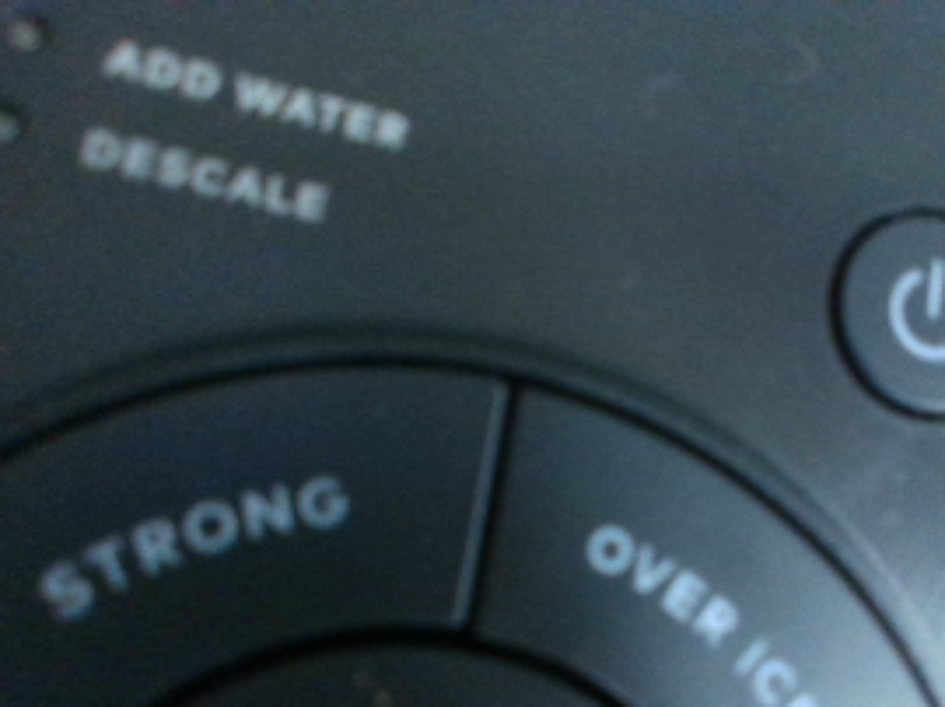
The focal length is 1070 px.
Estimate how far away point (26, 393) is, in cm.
5.0
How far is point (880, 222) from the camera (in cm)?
6.2
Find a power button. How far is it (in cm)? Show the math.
Location: (932, 316)
Edges: (931, 215), (931, 414)
Apparent size = 414 - 215 = 199 px
Real size ≈ 1.2 cm
Depth = focal length × real size / apparent size = 1070 × 1.2 / 199 = 6.5 cm
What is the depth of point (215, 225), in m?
0.053
